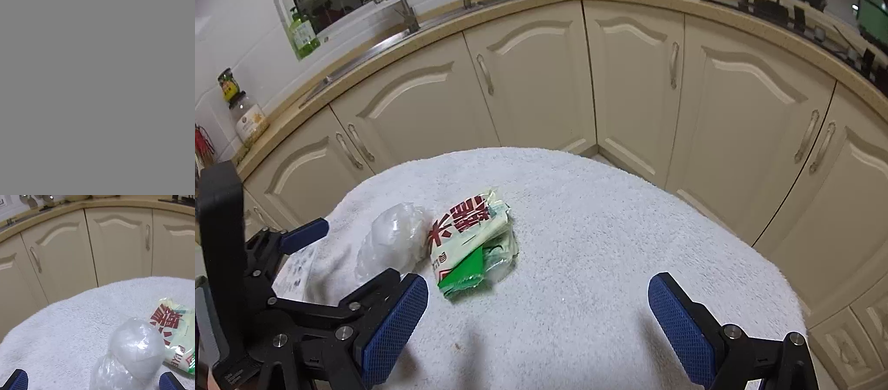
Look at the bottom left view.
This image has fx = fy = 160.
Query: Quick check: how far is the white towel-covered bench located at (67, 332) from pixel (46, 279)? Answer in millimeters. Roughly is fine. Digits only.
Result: 697
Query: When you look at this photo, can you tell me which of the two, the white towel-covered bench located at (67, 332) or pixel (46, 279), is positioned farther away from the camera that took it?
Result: pixel (46, 279)
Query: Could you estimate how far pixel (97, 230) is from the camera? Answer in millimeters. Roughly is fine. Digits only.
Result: 962
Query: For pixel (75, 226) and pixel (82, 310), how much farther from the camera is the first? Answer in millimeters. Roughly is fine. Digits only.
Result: 681
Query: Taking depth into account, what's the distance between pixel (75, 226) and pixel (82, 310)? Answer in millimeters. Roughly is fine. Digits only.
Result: 814
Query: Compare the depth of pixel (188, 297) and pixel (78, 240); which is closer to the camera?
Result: pixel (188, 297)
